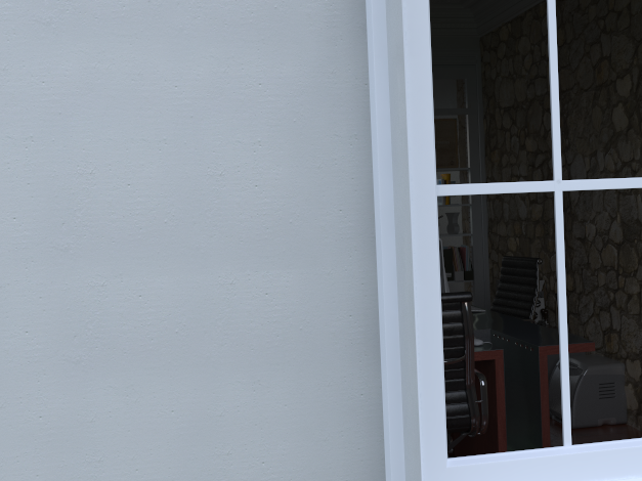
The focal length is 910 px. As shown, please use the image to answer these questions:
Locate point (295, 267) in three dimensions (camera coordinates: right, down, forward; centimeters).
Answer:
(-5, 6, 190)

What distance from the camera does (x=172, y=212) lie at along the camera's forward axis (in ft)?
6.10

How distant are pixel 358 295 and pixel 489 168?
5825mm

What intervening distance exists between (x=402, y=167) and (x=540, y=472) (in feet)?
2.33

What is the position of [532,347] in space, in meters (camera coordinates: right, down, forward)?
(0.95, 0.48, 4.00)

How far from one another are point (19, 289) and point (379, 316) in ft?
2.33

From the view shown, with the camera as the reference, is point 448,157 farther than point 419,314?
Yes

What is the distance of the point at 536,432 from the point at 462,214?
451 centimetres

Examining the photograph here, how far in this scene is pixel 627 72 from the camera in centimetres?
517

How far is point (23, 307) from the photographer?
1819 millimetres

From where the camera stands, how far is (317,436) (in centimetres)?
192

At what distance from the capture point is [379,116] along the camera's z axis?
1.78 meters

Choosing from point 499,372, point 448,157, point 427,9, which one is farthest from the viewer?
point 448,157

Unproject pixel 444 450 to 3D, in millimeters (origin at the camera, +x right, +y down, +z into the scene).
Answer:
(252, 428, 1836)

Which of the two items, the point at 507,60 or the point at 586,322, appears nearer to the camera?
the point at 586,322

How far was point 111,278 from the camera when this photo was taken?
72.6 inches

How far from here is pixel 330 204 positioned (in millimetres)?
1908

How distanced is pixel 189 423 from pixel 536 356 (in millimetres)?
2429

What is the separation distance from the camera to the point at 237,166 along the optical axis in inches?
73.9

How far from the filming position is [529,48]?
6.58 meters

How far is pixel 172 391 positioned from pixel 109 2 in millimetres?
790

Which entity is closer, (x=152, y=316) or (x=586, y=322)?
(x=152, y=316)

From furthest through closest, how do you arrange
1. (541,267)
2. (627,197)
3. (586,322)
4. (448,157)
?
(448,157) → (541,267) → (586,322) → (627,197)
